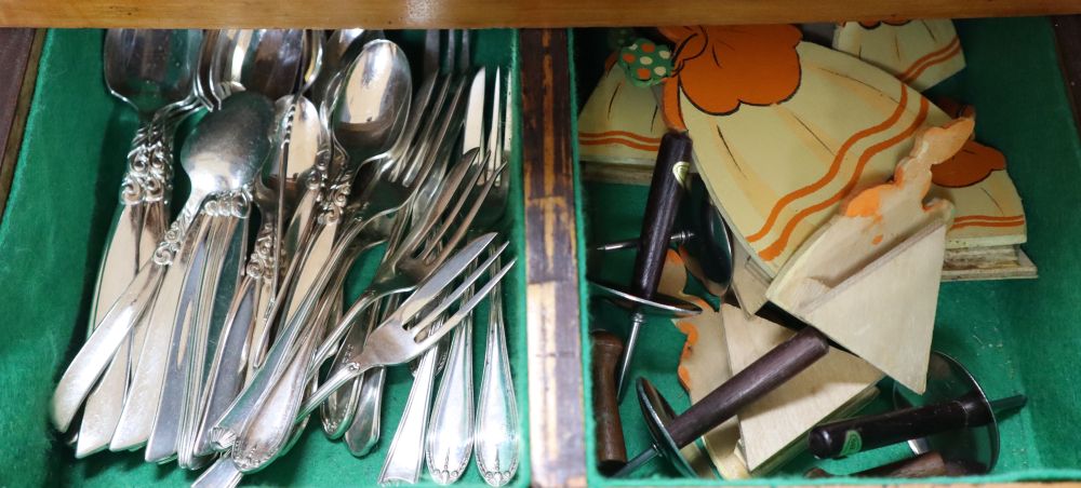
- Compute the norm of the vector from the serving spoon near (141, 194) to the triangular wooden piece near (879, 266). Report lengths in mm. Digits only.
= 302
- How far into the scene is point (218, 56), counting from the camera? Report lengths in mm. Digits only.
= 627
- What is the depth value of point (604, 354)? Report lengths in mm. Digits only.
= 561
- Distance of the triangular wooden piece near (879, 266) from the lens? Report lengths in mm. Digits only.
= 540
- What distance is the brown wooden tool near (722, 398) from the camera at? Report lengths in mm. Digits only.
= 535
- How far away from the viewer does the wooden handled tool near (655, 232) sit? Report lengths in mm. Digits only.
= 561
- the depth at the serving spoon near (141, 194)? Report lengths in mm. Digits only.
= 583
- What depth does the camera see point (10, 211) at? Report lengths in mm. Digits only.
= 532
